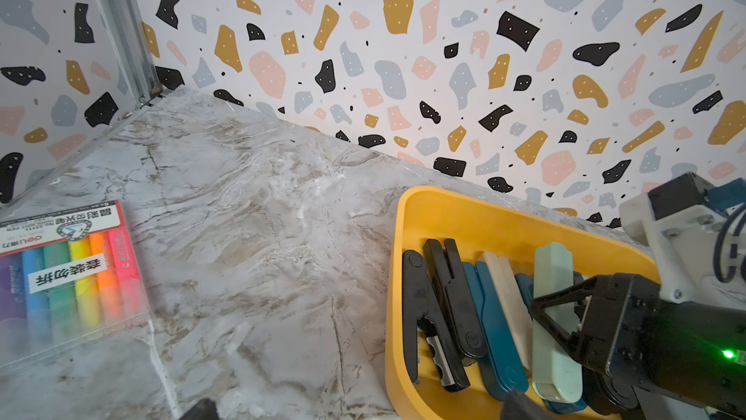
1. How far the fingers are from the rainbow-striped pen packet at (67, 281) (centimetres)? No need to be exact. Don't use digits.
Twenty-eight centimetres.
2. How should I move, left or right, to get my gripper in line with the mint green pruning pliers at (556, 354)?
Right.
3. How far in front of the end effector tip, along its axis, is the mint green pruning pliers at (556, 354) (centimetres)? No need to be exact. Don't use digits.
Twelve centimetres.
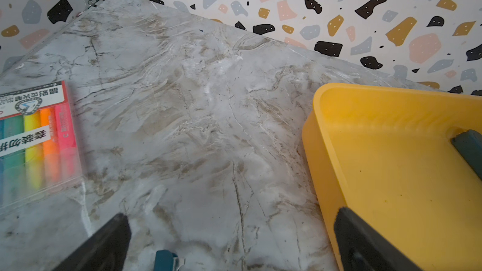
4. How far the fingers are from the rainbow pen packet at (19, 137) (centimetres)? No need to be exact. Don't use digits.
Twenty-five centimetres.
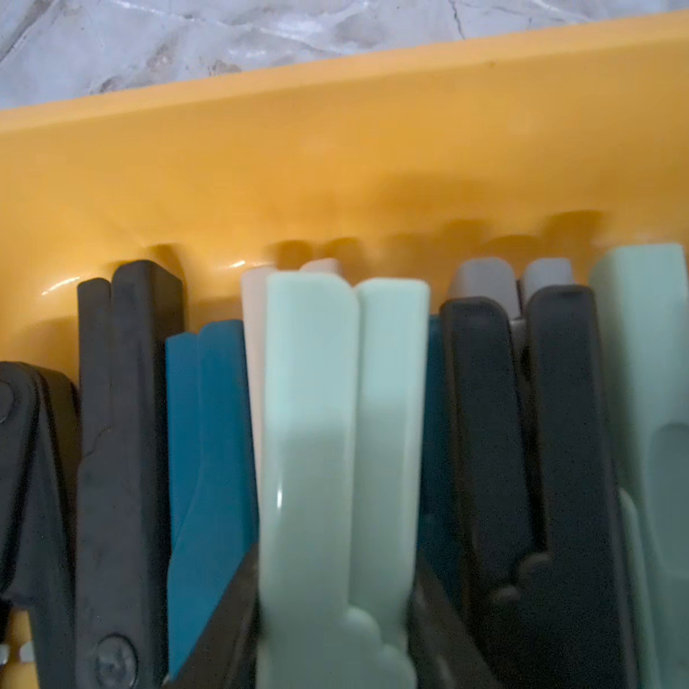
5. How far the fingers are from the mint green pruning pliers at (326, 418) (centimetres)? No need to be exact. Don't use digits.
Five centimetres.
